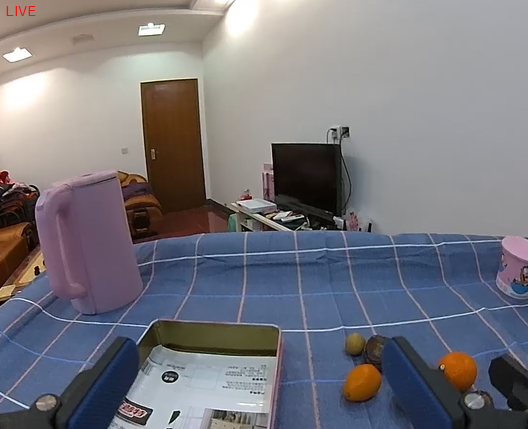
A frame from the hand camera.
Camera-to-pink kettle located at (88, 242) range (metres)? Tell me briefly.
Roughly 0.38 m from the viewpoint.
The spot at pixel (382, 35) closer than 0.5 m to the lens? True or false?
False
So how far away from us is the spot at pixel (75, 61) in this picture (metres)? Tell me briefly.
The camera is 3.22 m from the spot at pixel (75, 61).
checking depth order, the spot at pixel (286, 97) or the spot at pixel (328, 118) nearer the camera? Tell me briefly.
The spot at pixel (328, 118), by the look of it.
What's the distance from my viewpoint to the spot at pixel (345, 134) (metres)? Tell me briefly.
It's about 1.75 m away.
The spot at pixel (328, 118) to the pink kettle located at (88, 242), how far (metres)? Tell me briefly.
I'd say 1.78 m.
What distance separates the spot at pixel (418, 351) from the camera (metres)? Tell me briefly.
About 0.28 m.
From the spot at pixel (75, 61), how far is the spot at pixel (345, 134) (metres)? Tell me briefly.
Around 3.97 m, point to point.
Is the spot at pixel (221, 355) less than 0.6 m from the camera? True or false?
True
